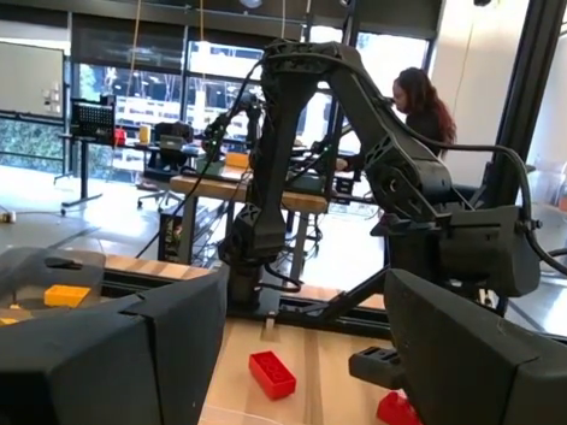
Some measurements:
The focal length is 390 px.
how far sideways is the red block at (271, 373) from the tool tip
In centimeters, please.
left 0.8 cm

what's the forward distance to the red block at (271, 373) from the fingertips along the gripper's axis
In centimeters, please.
28.5 cm

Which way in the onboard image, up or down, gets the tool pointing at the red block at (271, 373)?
down

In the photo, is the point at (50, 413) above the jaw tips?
no

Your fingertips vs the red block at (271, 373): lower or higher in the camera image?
higher

